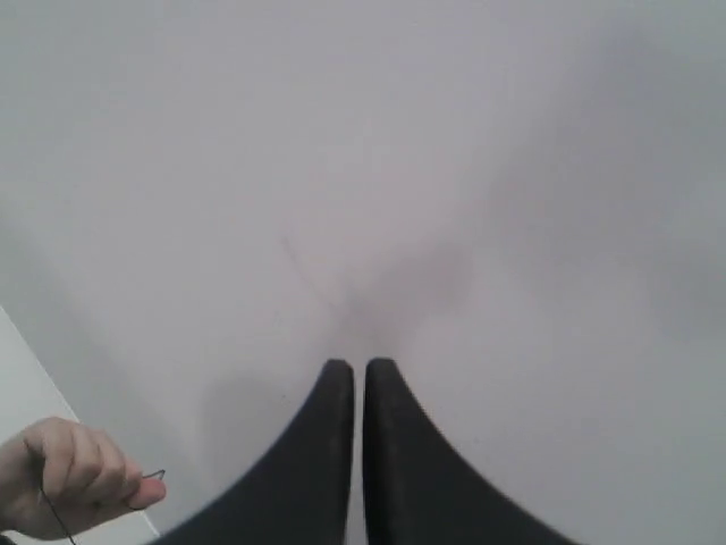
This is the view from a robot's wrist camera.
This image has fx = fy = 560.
Is pixel 401,219 further back in the scene than pixel 262,329? Write 1 for yes and 0 for no.

0

How much distance separates the camera from pixel 330,277? Reply in plain English.

Looks like 93.0cm.

Need depth of pixel 534,90 from the camera. Reply in plain English.

I'd estimate 73.4cm.

What's the depth to pixel 386,446? Reply in plain English.

It's roughly 8.2cm from the lens.

How far is pixel 115,488 from where the picture was taken? Reply in plain English.

43.6cm or so.

Judging from the image, how far is pixel 330,277 from pixel 534,90? Reply in plain English.

Around 42.5cm.

Tell me the distance between the camera and pixel 126,474. Reply in plain English.

Looks like 44.1cm.

